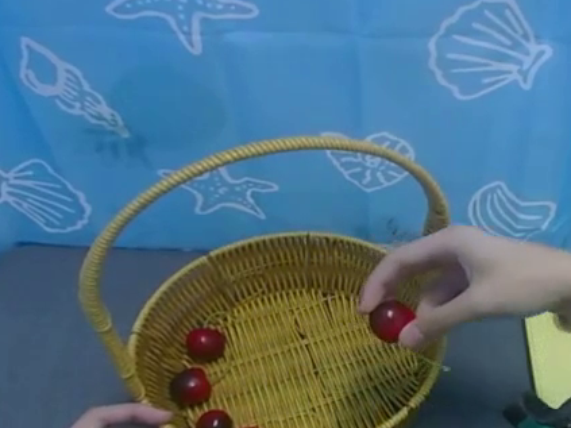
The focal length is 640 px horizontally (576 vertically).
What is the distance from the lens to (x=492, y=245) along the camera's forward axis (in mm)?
402

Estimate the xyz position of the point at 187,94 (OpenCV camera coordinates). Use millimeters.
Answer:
(-77, -110, 595)

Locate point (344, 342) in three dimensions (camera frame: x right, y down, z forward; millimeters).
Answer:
(54, 138, 622)

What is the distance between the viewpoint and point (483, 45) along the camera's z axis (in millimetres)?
505

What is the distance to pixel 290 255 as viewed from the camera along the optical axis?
65.6 centimetres

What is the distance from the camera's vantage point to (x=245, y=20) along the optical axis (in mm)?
529

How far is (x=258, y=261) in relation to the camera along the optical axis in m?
0.663

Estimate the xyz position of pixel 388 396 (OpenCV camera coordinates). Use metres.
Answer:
(0.088, 0.181, 0.564)

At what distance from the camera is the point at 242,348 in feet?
2.074

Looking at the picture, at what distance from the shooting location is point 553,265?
0.383 metres

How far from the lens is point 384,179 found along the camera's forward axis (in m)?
0.628

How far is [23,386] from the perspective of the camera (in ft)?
2.136
